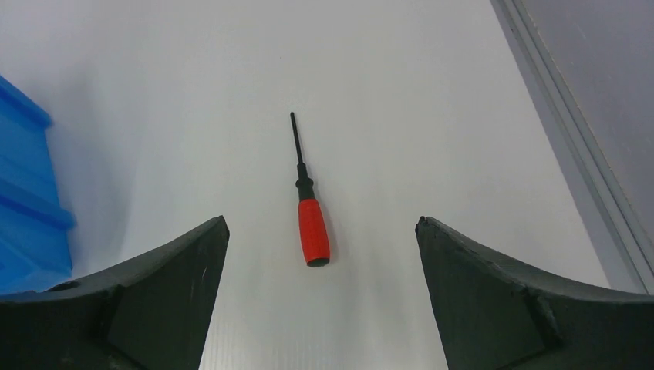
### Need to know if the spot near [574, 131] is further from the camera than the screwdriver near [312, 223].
yes

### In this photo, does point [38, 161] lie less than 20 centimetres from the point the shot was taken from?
no

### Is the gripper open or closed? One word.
Open

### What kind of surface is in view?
It is a plain, smooth, light grey surface.

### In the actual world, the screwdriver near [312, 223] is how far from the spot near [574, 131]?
27.9 centimetres

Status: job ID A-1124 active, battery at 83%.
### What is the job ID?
The job ID is A-1124.

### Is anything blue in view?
Yes, at the left edge.

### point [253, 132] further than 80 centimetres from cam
no

